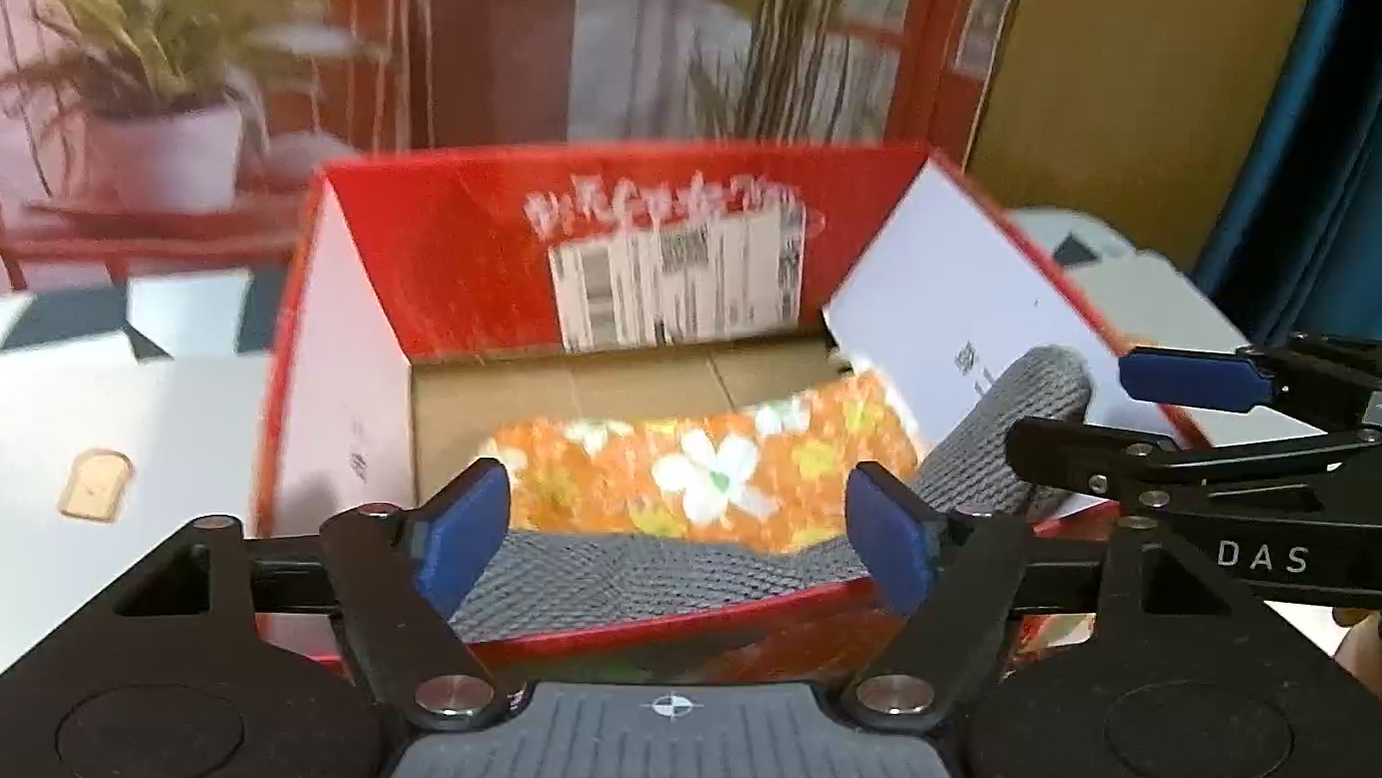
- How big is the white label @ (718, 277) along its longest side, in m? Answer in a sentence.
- Measured end to end, the white label @ (718, 277) is approximately 0.126 m.
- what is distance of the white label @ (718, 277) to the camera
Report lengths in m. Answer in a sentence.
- In this image, the depth of the white label @ (718, 277) is roughly 0.374 m.
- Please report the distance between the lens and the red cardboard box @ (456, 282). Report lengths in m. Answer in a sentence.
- The distance from the camera to the red cardboard box @ (456, 282) is 0.337 m.
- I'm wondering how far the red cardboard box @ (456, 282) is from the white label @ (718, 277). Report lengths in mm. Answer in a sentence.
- Taking depth into account, the white label @ (718, 277) and the red cardboard box @ (456, 282) are 128 mm apart.
